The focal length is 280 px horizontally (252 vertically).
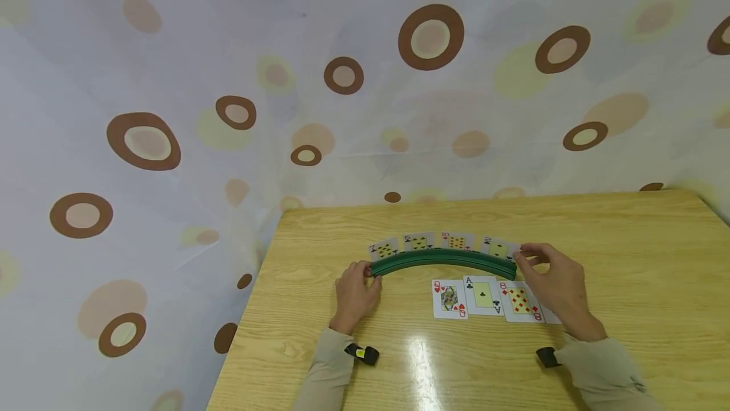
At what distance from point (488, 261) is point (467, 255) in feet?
0.131

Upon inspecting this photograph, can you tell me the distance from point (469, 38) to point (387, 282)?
52.2 centimetres

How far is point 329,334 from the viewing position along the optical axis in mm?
487

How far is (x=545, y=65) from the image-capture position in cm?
45.9

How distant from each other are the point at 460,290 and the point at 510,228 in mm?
211

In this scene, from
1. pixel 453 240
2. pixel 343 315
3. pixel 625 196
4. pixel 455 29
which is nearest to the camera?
pixel 455 29

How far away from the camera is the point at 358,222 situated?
2.475 ft

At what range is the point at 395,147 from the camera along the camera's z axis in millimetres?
634

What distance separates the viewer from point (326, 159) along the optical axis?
2.255 feet

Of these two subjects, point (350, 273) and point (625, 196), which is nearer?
point (350, 273)

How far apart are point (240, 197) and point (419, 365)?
1.736 feet

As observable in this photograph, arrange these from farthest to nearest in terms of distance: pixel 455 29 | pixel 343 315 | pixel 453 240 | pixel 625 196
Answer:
pixel 625 196, pixel 453 240, pixel 343 315, pixel 455 29

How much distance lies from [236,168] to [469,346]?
600mm

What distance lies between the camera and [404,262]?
611 millimetres

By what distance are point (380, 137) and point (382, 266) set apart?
311 millimetres

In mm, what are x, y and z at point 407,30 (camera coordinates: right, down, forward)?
(78, -307, 444)

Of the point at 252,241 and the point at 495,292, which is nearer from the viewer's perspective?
the point at 495,292

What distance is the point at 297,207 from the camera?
2.735 feet

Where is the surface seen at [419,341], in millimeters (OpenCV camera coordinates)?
(112, 275, 520)

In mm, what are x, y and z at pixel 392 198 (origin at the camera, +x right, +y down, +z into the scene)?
(92, -25, 758)

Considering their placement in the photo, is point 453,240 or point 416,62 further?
point 453,240

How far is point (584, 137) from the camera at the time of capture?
1.832ft

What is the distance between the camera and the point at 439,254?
0.593 m
